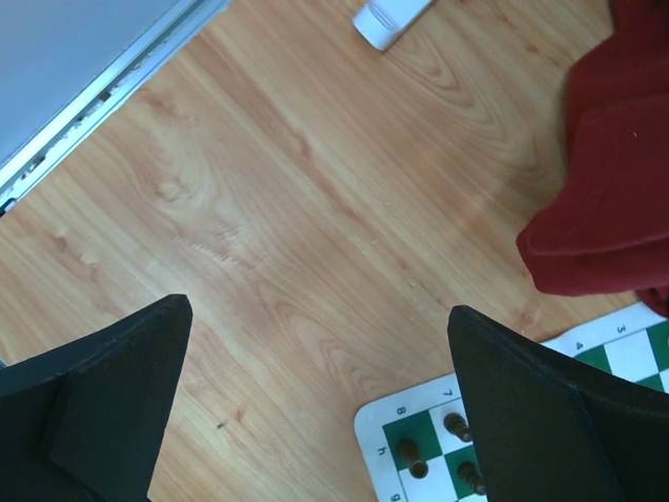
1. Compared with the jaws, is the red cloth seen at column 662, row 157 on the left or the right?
Right.
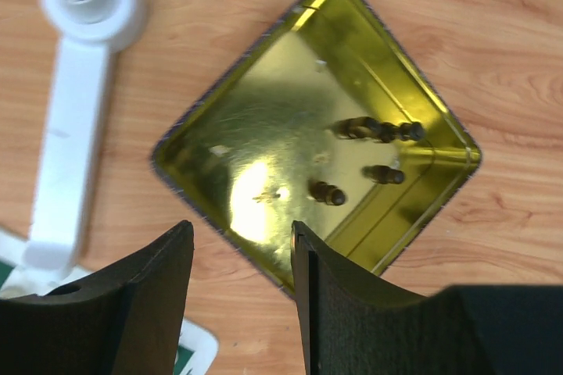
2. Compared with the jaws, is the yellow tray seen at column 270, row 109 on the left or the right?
Right.
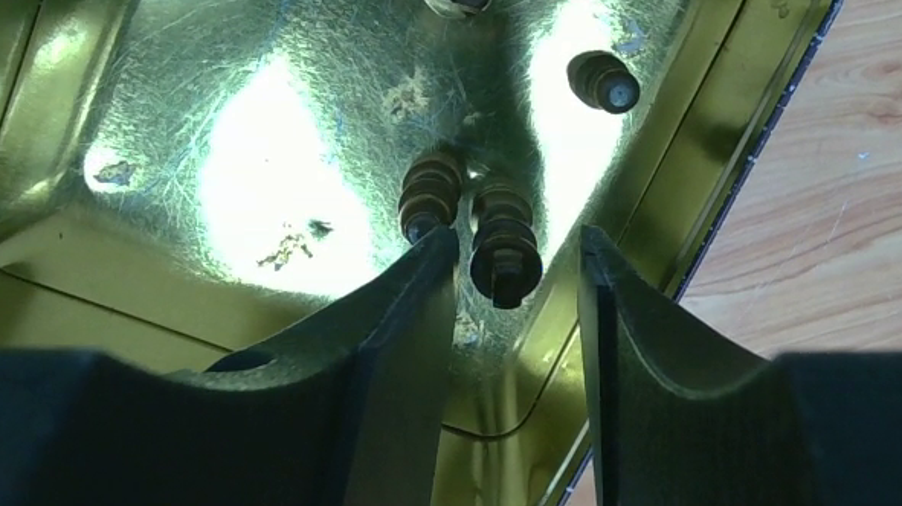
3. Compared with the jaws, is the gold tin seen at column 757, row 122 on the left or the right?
Right.
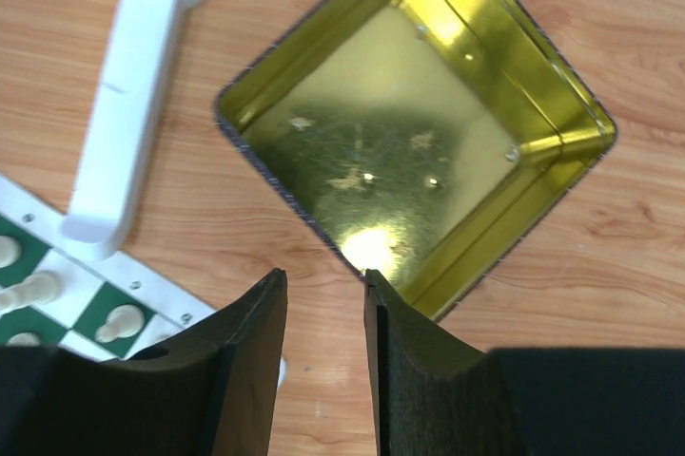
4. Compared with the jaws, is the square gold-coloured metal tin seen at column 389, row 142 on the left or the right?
Right.
